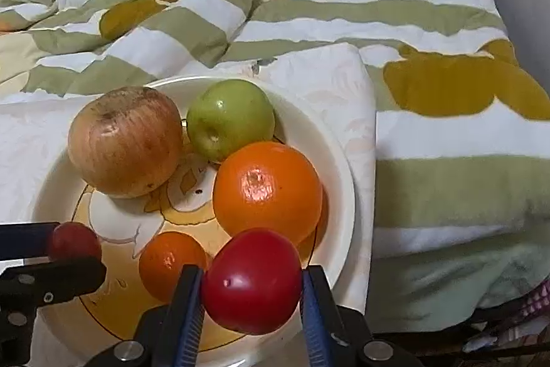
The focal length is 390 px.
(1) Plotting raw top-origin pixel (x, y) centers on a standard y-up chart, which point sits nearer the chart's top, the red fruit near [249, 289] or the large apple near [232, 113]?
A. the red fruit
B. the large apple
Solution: A
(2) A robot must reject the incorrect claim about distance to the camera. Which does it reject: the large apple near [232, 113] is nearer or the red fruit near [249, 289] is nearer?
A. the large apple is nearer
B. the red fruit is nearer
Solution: A
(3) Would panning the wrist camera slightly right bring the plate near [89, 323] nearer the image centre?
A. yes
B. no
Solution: B
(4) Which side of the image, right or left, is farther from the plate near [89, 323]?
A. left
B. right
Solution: B
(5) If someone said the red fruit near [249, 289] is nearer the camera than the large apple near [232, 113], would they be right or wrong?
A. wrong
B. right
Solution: B
